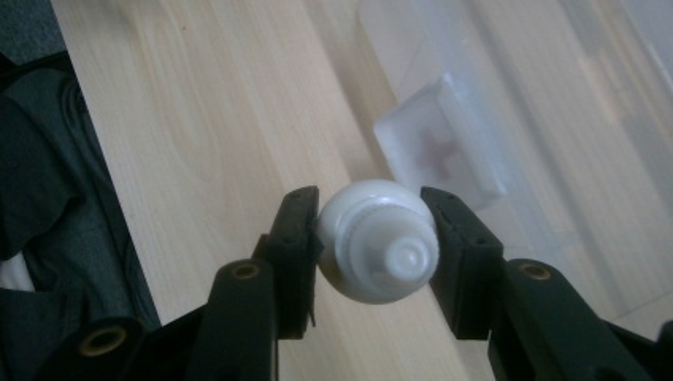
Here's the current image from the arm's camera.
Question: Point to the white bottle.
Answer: (378, 242)

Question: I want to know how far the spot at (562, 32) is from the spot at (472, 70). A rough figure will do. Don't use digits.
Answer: eight centimetres

